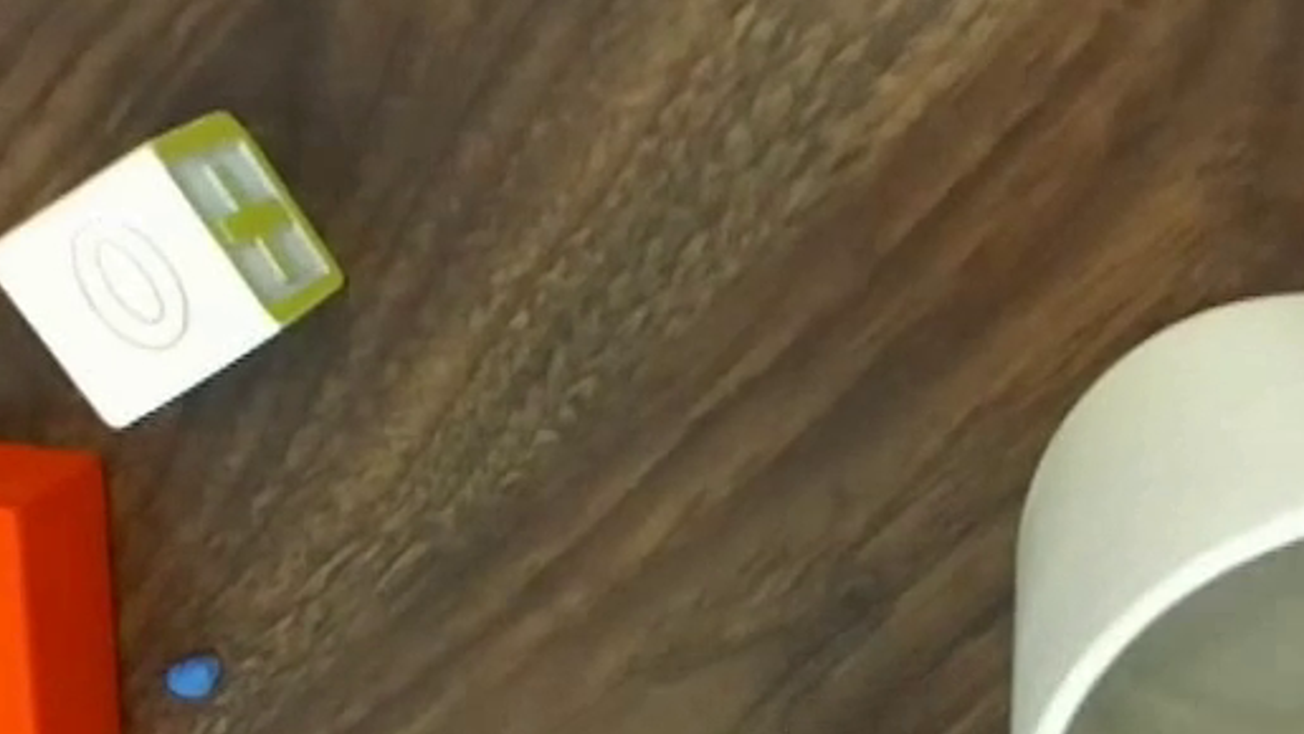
Which side should I shove the white cube near (160, 274) from, right or left, so it slides out of the frame across the more distant side edge? left
To make the centring error on the white cube near (160, 274) worse, should the camera be rotated left or right? right
